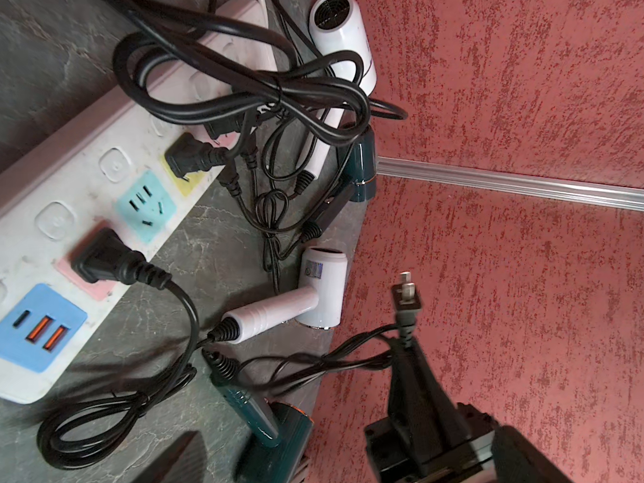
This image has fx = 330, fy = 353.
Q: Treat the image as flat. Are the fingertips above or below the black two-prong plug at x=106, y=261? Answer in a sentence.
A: In the image, the fingertips are below the black two-prong plug at x=106, y=261.
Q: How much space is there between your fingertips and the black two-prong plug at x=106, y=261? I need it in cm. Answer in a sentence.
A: The gap between the jaw tips and the black two-prong plug at x=106, y=261 is about 16.1 cm.
